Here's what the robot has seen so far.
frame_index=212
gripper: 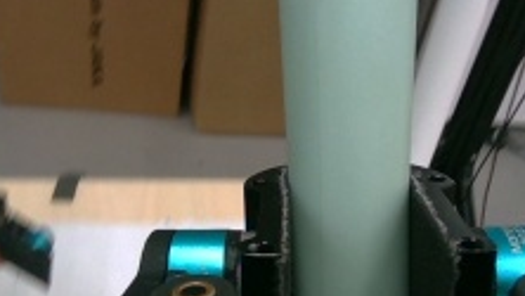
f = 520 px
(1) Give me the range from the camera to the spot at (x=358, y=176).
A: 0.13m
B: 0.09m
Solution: B
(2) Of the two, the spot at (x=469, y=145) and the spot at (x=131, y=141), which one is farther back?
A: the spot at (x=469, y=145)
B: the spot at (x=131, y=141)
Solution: B
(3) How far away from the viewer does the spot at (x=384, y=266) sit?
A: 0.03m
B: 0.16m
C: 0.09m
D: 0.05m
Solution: C
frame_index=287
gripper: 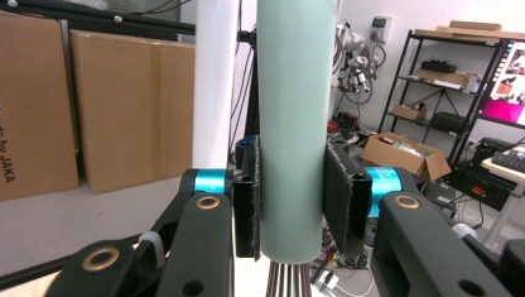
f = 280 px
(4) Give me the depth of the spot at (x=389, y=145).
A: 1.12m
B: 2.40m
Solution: B
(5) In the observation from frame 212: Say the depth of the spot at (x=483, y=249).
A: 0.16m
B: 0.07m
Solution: B
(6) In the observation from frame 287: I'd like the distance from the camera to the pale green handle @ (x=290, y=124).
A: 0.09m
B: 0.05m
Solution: A
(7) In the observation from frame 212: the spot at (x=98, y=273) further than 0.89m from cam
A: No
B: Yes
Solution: A
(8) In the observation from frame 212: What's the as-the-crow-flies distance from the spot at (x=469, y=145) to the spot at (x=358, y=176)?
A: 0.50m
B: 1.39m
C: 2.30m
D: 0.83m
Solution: B
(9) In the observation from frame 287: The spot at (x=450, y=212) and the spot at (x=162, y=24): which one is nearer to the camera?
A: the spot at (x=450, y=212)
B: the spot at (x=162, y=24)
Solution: B
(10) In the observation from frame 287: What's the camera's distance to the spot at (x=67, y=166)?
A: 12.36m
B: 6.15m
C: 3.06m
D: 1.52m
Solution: D
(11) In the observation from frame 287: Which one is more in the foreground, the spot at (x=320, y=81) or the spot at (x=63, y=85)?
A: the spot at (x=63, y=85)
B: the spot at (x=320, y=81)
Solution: B
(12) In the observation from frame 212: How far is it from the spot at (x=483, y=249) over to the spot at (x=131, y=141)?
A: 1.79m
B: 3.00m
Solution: A
